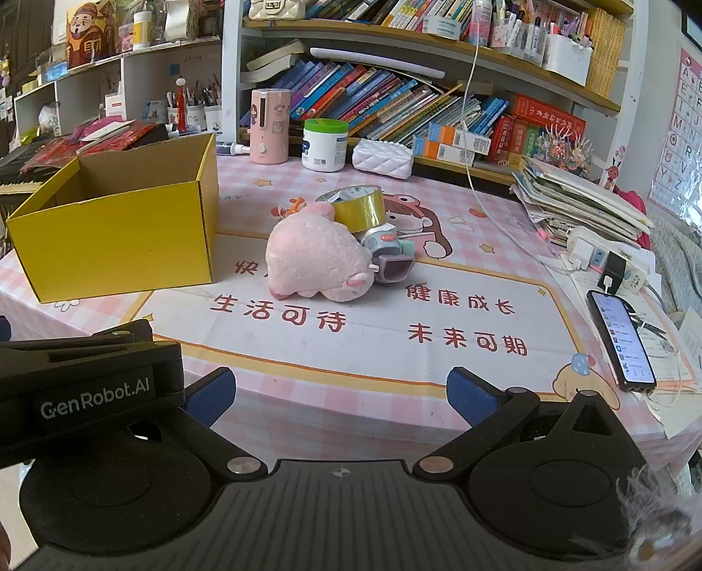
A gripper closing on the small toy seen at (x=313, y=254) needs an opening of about 0.100 m.
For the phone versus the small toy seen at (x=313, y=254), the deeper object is the phone.
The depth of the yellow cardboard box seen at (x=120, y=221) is 0.265 m.
